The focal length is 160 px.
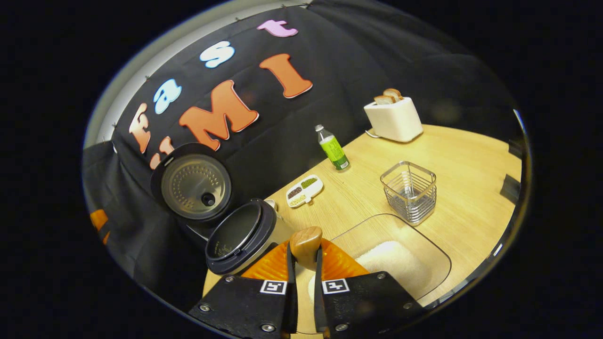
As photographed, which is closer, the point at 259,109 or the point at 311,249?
the point at 311,249

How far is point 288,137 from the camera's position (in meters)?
0.729

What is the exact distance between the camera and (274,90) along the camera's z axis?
2.057 feet

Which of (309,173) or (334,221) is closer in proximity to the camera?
(334,221)

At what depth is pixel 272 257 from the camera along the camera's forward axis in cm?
9.0

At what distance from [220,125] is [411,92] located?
1.085 m

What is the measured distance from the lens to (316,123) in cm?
72.7

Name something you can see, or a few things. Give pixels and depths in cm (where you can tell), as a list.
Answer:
- toaster (395, 120): 41.5 cm
- desk (452, 155)
- open rice cooker (235, 240)

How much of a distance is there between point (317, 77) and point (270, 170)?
61.5 centimetres

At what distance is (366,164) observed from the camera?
0.532 metres

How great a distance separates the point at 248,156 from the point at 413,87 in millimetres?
1041

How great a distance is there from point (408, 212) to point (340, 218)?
19.0 centimetres

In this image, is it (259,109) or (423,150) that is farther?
(259,109)

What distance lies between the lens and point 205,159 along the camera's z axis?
0.325m

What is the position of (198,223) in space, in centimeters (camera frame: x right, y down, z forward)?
(-29.8, 16.3, 33.3)

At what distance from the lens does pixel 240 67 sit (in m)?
0.537

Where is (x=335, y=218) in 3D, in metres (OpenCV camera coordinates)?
(0.089, 0.141, 0.387)

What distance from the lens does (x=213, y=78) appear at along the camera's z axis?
529mm
